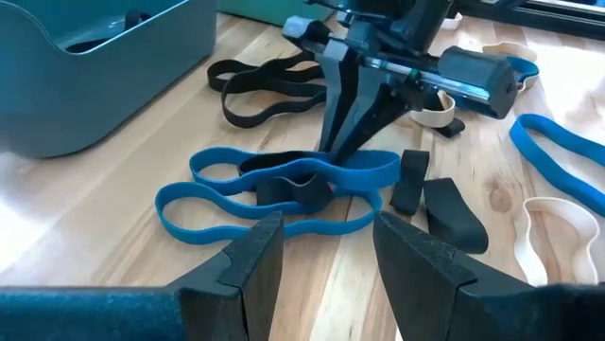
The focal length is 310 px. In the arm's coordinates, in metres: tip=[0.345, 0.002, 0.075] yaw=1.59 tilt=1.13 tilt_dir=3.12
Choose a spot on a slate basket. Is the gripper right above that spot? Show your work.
Slate basket: pixel (87, 66)
Spot straight below the gripper: (312, 314)
Offset right in the image: about -0.156 m
Offset up in the image: about 0.131 m
Image right, in the arm's axes = (cos(yaw), sin(yaw)) = (cos(1.59), sin(1.59)) = (-0.019, 1.000)
Image up, in the arm's axes = (-sin(yaw), cos(yaw)) = (-1.000, -0.019)
Move = offset right * image right + offset up * image up = -0.156 * (-0.019, 1.000) + 0.131 * (-1.000, -0.019) = (-0.128, -0.158) m
Target = tip + move = (0.345, 0.002) + (-0.128, -0.158) = (0.217, -0.156) m
Length of the move = sqrt((-0.128)^2 + (-0.158)^2) = 0.203 m
Lined up (within 0.02 m)? 0.203 >= 0.02, so no
